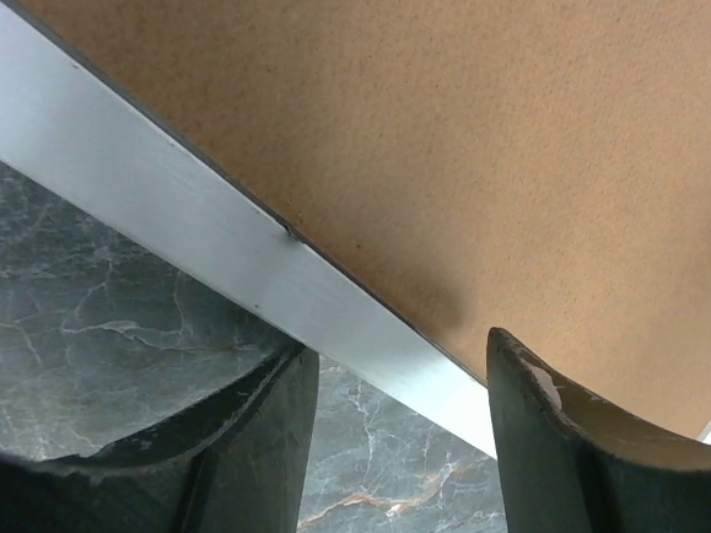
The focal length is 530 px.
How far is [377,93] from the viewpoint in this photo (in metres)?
0.125

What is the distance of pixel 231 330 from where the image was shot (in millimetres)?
138

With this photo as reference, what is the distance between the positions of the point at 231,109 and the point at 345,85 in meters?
0.026

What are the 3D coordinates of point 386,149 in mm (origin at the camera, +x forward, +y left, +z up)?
(133, -8, 29)

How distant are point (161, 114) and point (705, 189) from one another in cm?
20.8

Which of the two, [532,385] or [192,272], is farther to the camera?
[192,272]

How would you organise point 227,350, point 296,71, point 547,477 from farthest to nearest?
1. point 227,350
2. point 296,71
3. point 547,477

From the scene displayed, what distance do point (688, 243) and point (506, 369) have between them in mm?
154

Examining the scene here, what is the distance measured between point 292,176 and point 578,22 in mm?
90

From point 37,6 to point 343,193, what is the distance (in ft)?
0.226

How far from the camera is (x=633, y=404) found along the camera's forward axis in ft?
0.802

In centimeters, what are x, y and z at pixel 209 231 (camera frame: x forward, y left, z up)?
(12.3, 3.3, 0.8)

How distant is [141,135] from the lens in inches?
4.31

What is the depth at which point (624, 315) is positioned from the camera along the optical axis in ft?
0.698

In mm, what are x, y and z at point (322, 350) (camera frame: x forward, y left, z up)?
(153, 9, -24)

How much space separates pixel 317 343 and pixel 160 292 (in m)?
0.046

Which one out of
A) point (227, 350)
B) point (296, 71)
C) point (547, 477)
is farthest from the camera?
point (227, 350)

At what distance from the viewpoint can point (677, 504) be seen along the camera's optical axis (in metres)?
0.044

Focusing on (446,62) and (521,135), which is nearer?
(446,62)

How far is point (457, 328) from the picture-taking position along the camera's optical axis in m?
0.173

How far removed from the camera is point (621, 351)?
8.76 inches

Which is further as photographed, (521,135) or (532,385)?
(521,135)

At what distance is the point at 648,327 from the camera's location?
0.741 ft
